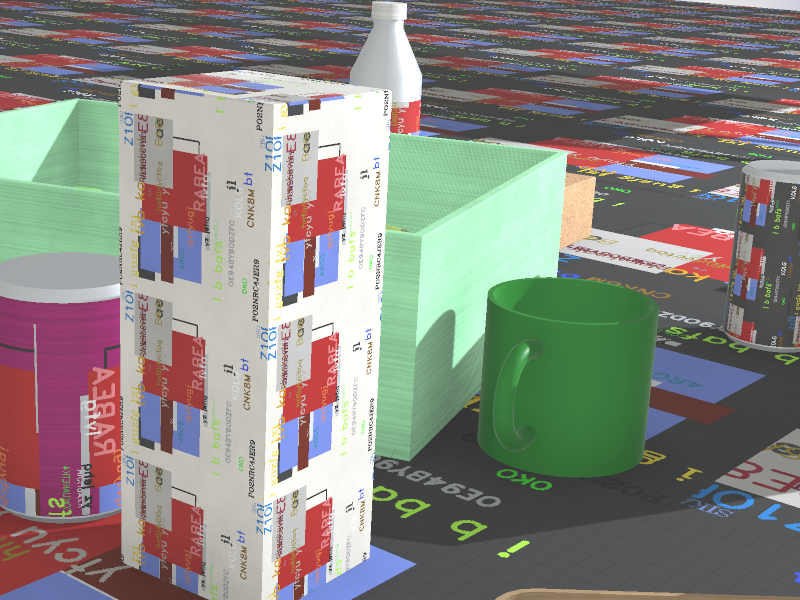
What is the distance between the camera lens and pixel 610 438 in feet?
2.26

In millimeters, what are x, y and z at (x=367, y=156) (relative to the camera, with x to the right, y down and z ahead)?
(-13, -56, 529)

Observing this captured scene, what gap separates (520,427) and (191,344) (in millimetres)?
225

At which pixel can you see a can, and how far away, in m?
(60, 387), 0.587 m

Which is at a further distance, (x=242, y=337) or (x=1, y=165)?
(x=1, y=165)

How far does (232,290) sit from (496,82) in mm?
1912

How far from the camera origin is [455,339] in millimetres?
746

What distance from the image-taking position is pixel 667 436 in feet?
2.47

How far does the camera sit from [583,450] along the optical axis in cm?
68.5

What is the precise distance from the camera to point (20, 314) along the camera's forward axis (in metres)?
0.58

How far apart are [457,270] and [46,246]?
22.9 centimetres

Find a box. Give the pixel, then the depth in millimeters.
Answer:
(249, 328), 504 millimeters

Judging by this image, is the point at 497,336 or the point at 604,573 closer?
the point at 604,573

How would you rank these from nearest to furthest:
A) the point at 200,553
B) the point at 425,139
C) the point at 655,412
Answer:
the point at 200,553 → the point at 655,412 → the point at 425,139

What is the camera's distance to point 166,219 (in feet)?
1.70

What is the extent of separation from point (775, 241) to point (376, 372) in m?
0.42

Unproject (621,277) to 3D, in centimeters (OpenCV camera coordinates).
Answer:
(17.9, -1.8, 108.9)

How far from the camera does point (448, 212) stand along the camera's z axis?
3.195 feet

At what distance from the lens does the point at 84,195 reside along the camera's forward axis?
2.396ft
